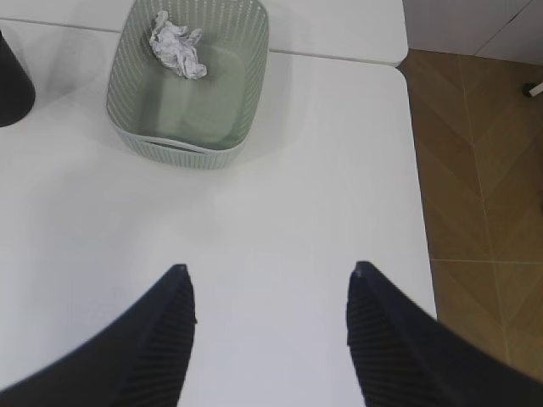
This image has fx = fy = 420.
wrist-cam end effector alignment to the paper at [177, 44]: Left 9.9 cm, up 2.3 cm
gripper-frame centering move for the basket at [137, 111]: Left 15.1 cm, down 5.1 cm
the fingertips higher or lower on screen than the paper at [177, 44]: Lower
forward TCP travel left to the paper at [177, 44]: 41.9 cm
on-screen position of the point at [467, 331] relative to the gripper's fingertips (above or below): Below
